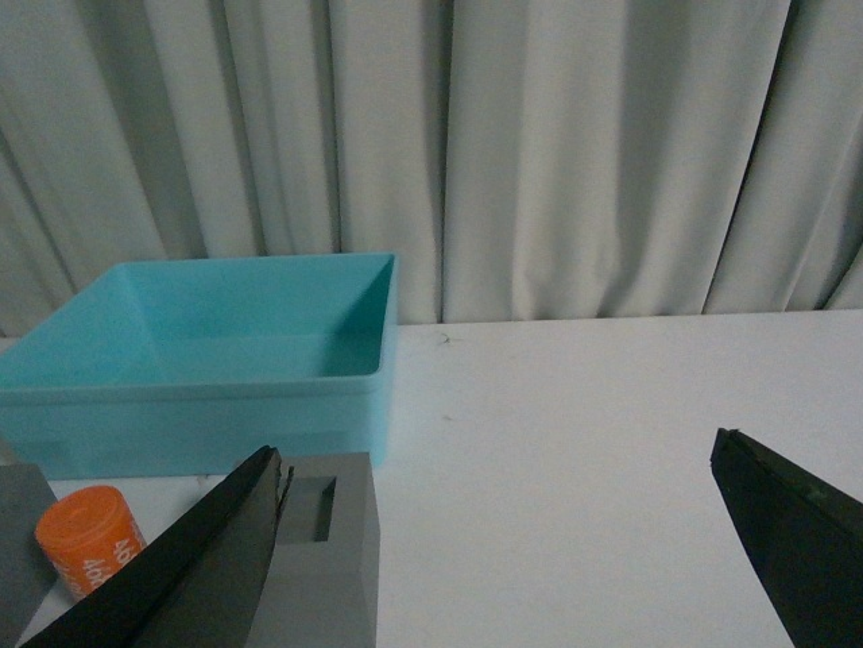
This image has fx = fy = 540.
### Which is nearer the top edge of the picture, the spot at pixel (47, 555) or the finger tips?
The finger tips.

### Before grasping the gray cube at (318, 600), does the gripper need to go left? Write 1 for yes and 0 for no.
1

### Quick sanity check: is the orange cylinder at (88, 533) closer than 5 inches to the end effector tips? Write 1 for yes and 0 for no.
0

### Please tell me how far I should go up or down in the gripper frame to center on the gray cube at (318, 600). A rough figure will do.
Down by 8 inches.

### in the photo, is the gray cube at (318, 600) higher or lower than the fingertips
Lower.

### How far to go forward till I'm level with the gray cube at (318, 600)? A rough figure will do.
Approximately 4 inches.

